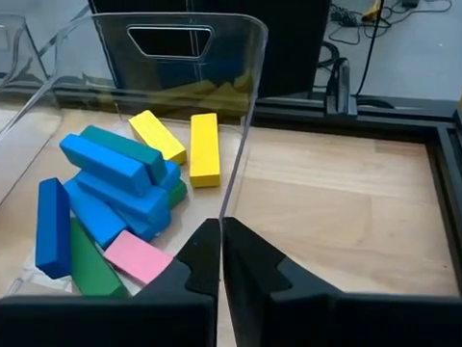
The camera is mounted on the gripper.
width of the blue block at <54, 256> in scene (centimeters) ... 2.1
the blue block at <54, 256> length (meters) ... 0.072
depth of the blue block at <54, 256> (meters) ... 0.193
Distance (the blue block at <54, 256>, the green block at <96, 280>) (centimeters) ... 3.1
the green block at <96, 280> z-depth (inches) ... 8.0
